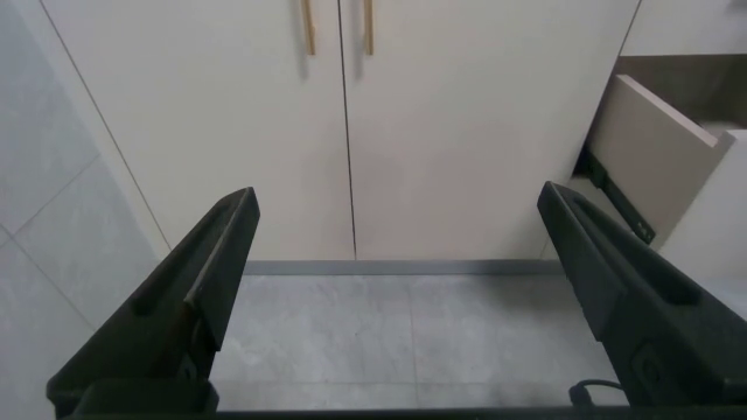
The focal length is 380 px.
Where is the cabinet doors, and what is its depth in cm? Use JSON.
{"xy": [353, 103], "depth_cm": 61.0}
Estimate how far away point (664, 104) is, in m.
0.52
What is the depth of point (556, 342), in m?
0.83
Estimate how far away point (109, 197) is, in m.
0.68
